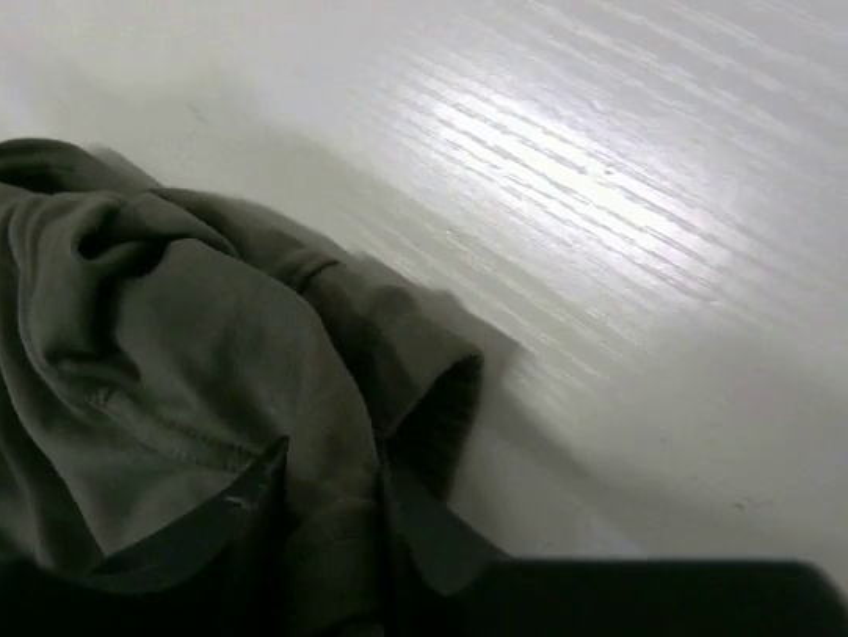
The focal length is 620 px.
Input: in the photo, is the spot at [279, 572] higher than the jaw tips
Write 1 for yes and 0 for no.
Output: 0
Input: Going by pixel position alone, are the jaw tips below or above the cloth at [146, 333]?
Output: below
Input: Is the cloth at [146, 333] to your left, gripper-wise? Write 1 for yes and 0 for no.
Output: 1
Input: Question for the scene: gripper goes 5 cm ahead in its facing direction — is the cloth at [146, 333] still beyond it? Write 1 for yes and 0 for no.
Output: 0
